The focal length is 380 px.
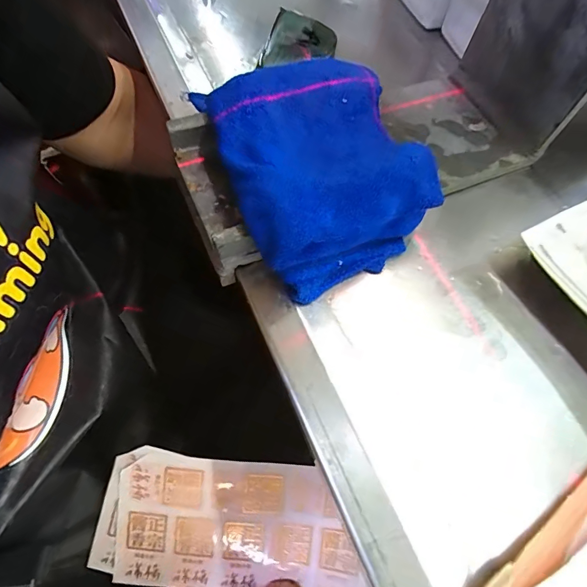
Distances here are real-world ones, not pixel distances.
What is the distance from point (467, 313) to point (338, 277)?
8.2cm

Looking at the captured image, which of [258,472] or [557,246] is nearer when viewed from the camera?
[557,246]

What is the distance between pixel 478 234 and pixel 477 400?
113 mm

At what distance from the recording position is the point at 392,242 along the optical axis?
0.240m

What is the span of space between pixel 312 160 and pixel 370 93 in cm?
6.8

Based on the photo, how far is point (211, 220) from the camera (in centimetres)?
23.5

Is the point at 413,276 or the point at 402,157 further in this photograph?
the point at 413,276

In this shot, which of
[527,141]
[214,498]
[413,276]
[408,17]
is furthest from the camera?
[408,17]

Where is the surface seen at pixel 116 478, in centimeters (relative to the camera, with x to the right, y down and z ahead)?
(-14.3, 15.0, 30.8)

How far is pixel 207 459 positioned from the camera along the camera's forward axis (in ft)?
0.996

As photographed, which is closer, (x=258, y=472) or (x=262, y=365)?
(x=258, y=472)

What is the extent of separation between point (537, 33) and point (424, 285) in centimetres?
18.2

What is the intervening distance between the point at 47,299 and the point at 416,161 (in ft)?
0.755

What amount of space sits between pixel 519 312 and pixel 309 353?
0.451 feet

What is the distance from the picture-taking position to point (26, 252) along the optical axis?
8.09 inches

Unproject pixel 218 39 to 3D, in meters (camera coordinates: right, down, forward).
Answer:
(-0.142, -0.483, 0.724)

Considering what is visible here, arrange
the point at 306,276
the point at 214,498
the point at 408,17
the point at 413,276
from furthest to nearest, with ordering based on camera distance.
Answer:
the point at 408,17
the point at 214,498
the point at 413,276
the point at 306,276

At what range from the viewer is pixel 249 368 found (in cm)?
39.8

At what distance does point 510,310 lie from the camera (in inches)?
9.46

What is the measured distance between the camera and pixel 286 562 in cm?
31.0

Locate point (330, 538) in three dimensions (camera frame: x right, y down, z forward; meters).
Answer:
(0.030, 0.199, 0.309)

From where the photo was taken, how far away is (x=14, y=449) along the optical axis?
0.250 metres

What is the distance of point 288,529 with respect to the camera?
312mm
